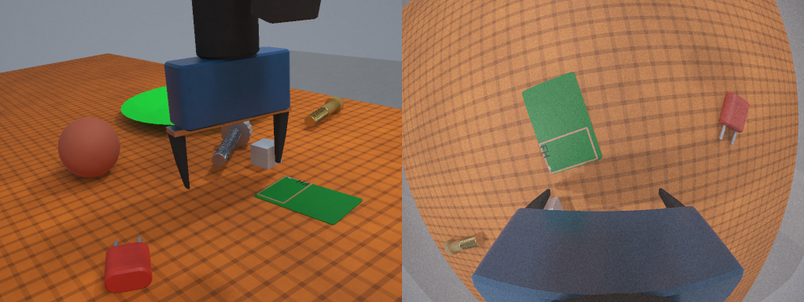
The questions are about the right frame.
Right or left: which way to slide the gripper toward the card?
(A) left (B) right
A
In the wrist camera image, does the gripper need to move up or down to point straight at the card?
(A) down (B) up
B
